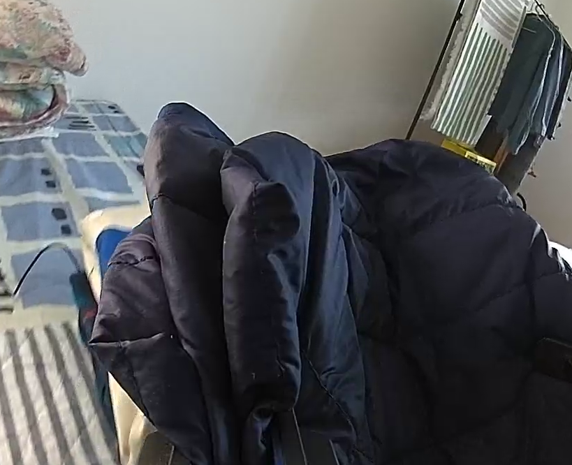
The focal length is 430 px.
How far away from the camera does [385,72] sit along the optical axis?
76.75 inches

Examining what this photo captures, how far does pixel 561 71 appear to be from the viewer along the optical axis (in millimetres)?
1849

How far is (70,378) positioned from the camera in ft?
1.207

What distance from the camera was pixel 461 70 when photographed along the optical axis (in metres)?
1.698

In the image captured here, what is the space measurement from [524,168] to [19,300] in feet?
8.114

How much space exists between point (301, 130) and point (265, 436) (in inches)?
73.40

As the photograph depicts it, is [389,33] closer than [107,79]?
No

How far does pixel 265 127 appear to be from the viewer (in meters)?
1.769

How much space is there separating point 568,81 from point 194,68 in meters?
1.959

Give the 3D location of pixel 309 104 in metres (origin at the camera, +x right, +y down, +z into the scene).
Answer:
(0.109, -0.564, 1.824)

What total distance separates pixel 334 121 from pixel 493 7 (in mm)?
979

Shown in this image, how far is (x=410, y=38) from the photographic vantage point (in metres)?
1.912

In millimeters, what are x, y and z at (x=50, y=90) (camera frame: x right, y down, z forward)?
(-521, -343, 834)

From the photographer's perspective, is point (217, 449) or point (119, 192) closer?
point (217, 449)

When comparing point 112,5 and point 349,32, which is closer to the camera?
point 112,5

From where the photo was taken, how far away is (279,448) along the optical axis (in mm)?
85

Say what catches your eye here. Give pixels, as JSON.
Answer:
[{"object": "navy puffer jacket", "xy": [408, 294]}]

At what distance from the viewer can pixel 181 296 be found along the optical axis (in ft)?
0.355
